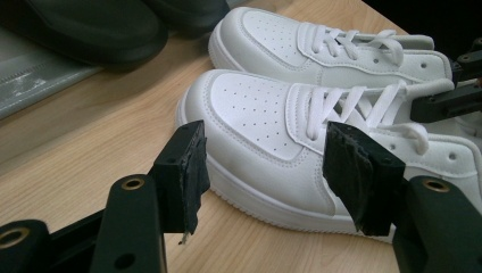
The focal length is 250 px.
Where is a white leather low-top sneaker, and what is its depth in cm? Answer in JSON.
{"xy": [269, 46], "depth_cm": 21.4}
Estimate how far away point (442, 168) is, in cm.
16.3
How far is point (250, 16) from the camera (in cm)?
22.6
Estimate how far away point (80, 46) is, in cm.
18.8
